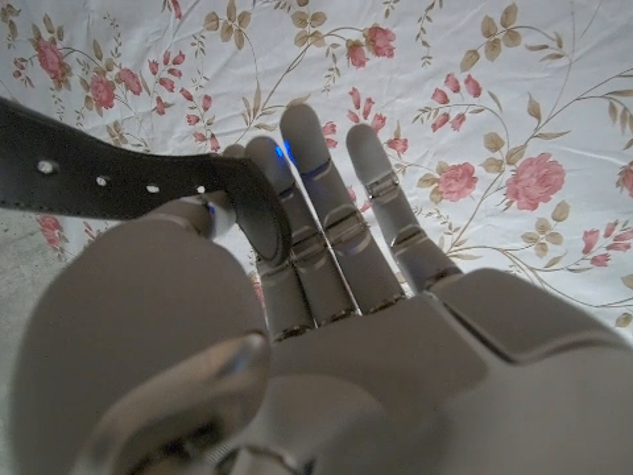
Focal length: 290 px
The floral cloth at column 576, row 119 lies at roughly 350 mm from the camera.
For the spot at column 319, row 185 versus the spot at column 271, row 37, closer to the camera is the spot at column 319, row 185.
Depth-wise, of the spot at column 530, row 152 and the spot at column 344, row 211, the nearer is the spot at column 344, row 211.
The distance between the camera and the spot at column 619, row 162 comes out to 355 mm.
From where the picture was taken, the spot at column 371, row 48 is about 373 mm away.
